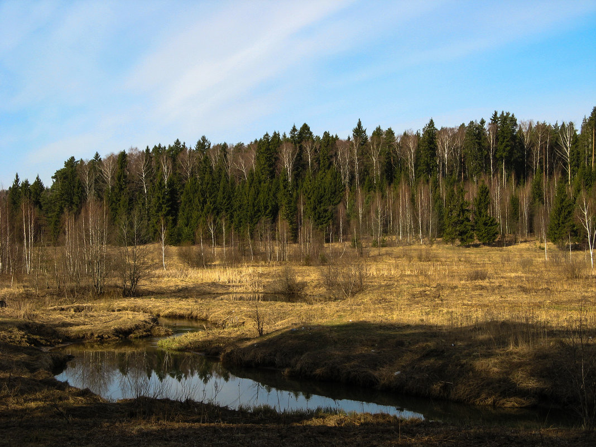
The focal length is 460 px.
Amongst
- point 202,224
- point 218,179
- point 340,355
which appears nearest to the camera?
point 340,355

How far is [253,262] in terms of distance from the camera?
50562mm

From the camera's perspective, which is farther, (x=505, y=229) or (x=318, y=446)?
(x=505, y=229)

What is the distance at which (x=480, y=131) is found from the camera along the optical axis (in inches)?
3059

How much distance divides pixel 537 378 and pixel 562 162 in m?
76.0

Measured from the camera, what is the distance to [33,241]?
41594mm

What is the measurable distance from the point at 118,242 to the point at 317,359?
23118 mm

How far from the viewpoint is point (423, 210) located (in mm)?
65812

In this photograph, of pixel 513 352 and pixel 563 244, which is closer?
pixel 513 352

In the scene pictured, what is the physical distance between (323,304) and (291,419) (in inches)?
572

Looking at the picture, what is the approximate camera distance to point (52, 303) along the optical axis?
87.9 ft

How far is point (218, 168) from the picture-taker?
260 ft

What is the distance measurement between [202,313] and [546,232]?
1729 inches

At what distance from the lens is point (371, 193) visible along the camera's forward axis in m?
68.2

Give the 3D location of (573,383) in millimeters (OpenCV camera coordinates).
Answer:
(5866, 3400, 9750)

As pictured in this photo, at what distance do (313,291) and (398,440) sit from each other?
25306 millimetres

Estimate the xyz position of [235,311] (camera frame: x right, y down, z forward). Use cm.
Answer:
(-323, 456, 2380)

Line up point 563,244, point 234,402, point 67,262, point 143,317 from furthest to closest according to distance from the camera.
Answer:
point 563,244, point 67,262, point 143,317, point 234,402

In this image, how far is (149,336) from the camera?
21.0 metres

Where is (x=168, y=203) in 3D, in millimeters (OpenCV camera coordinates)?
(-20055, -3105, 70750)

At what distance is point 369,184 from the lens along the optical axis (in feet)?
236

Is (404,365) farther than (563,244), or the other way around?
(563,244)

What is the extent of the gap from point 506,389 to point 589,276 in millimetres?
21195
